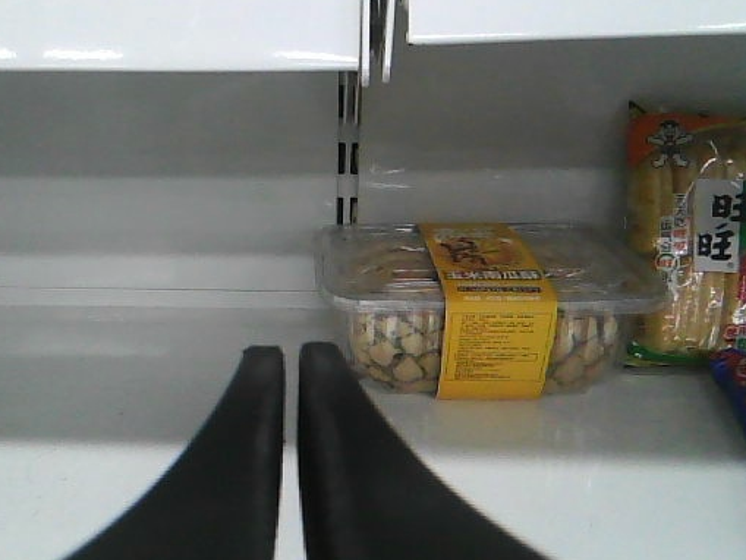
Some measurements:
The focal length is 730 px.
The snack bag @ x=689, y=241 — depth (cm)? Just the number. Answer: 55.4
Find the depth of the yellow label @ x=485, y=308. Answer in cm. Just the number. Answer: 48.3
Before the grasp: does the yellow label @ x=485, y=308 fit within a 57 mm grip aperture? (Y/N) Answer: N
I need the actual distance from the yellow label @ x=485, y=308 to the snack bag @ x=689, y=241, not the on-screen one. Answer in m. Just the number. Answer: 0.190
